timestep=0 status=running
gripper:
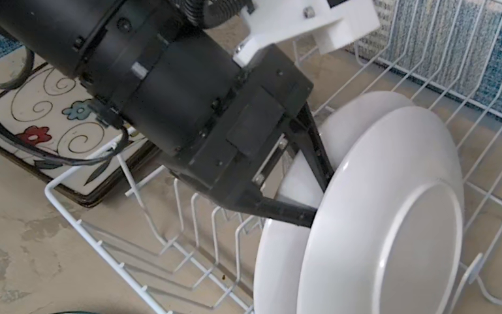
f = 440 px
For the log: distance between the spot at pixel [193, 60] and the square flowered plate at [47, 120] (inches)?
15.6
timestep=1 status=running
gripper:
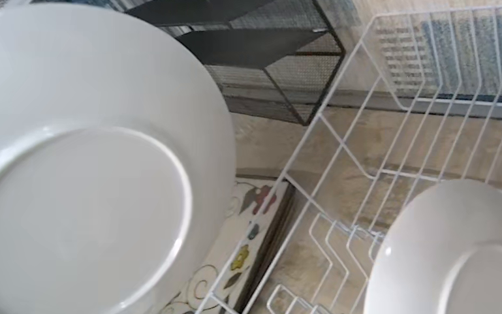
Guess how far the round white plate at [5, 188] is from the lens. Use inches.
7.8
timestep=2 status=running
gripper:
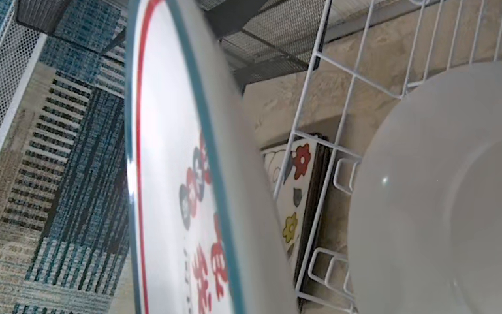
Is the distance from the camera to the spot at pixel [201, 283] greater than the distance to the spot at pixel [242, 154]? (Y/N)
Y.
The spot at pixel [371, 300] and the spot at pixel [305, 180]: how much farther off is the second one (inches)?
12.5
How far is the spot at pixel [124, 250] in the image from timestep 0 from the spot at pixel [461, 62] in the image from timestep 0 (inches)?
17.0
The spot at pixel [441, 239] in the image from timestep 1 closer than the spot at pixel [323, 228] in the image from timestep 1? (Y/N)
Y.
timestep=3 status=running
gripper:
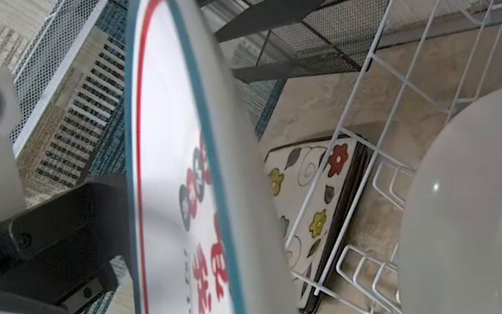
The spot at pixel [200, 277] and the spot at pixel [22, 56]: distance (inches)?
27.0
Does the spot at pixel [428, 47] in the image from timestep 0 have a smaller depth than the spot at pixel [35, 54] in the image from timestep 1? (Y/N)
N.
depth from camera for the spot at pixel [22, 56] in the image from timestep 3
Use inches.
29.1
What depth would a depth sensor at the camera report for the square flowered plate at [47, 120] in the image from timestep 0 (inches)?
21.2
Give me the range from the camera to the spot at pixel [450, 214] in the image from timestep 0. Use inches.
11.6
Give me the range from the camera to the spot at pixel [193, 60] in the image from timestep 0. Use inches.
7.9
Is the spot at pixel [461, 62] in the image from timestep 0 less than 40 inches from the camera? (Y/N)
Y.
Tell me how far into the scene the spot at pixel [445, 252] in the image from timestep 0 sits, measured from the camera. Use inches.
11.8
